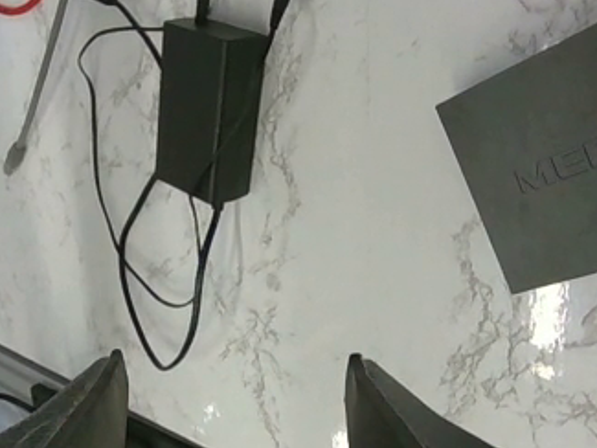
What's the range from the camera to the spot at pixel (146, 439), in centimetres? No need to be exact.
64 cm
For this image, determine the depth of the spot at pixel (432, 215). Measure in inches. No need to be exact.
16 in
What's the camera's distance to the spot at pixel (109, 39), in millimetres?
541 mm
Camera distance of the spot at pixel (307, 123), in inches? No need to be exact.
17 in
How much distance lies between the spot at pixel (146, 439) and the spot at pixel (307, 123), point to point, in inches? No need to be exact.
14 in
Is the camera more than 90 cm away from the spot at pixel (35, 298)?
No
